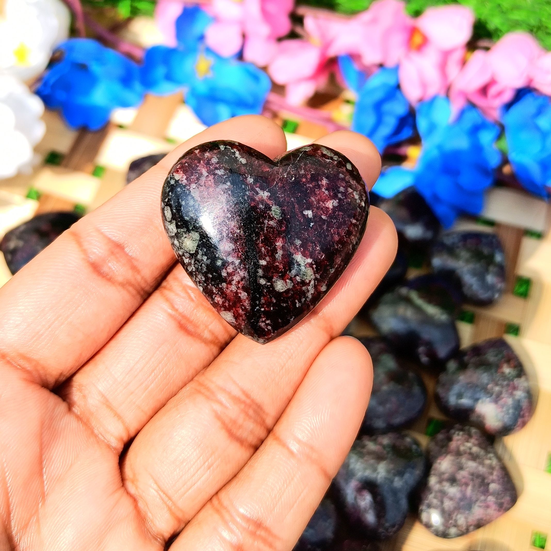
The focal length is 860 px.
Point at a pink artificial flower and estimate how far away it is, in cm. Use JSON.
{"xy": [435, 51], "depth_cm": 27.4}
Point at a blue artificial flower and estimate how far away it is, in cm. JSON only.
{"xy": [448, 161], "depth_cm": 27.9}
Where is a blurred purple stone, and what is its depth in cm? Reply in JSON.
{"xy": [464, 483], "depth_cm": 24.7}
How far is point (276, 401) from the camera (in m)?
0.230
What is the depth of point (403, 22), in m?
0.274
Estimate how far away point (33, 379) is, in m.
0.224
